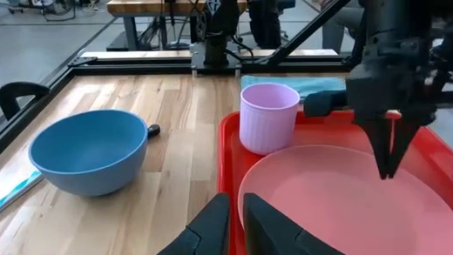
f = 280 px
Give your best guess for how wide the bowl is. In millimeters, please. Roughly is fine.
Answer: approximately 145 millimetres
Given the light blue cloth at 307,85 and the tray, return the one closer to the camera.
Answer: the tray
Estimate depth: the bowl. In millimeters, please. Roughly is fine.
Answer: approximately 436 millimetres
